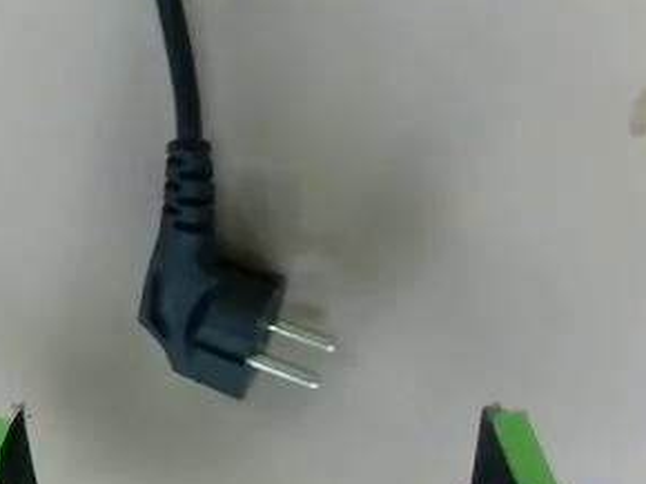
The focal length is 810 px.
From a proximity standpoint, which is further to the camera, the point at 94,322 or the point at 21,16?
the point at 94,322

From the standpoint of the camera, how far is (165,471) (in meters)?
0.247

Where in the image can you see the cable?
(172, 36)

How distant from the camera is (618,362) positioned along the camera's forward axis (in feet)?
0.825

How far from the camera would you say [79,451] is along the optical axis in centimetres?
24.3

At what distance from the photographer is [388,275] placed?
9.37 inches

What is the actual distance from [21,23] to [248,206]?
0.276ft

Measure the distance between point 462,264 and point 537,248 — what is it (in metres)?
0.024

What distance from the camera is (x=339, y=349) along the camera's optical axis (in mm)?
242

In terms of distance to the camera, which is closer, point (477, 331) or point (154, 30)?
point (154, 30)

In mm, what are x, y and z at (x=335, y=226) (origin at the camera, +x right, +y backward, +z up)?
(4, -233, 4)

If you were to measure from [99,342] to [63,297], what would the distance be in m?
0.017

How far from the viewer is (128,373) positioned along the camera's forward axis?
238 mm

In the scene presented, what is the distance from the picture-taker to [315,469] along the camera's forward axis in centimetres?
25.1

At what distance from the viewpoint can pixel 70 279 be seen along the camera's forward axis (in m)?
0.230

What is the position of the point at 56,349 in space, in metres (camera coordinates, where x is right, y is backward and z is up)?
(-0.080, -0.235, -0.033)

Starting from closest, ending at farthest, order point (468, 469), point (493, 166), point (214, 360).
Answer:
point (214, 360), point (493, 166), point (468, 469)

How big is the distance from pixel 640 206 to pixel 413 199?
0.241ft
